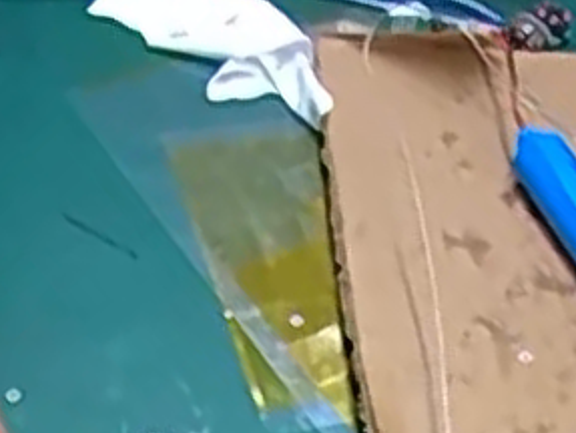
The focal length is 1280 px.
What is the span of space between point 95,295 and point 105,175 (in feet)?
0.145

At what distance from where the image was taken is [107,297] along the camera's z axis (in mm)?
368

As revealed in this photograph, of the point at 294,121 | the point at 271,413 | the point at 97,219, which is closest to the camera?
the point at 271,413

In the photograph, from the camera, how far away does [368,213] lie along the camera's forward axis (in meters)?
0.383

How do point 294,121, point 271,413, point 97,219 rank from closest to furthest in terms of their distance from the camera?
1. point 271,413
2. point 97,219
3. point 294,121

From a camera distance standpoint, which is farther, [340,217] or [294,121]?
[294,121]

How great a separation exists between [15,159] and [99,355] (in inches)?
3.03

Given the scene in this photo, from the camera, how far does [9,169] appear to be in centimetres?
39.4

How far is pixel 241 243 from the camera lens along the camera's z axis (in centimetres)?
38.3

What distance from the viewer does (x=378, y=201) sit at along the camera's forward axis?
38.6 centimetres

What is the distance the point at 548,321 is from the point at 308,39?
13.7cm

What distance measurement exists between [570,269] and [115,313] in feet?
0.438

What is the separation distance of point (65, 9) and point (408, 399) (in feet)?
0.656

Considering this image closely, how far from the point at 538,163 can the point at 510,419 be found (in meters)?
0.087

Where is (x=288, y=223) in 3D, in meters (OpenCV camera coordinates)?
(0.000, 0.002, 0.387)

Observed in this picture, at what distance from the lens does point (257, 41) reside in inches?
17.47

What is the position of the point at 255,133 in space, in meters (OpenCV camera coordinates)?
(-0.010, -0.027, 0.417)

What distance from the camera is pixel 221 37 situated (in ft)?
1.464

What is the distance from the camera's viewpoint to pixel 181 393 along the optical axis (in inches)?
13.68

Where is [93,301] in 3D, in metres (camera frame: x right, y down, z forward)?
(-0.056, 0.024, 0.367)

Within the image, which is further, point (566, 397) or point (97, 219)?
point (97, 219)

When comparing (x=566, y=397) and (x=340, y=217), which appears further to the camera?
(x=340, y=217)

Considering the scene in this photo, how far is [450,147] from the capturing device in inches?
16.16
